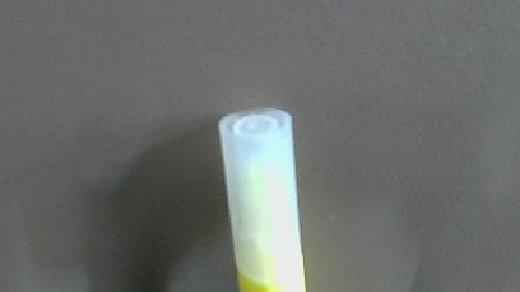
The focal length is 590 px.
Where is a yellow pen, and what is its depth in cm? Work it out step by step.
Location: (258, 135)
Endpoints: (234, 244), (300, 238)
Size in the image = sqrt((300 - 234)^2 + (244 - 238)^2) = 66 px
Physical size: about 1.5 cm
Depth = focal length * physical size / size in the image = 590 * 1.5 / 66 = 13.4 cm
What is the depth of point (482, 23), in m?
0.13
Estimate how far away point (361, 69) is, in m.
0.13
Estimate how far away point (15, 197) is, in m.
0.14
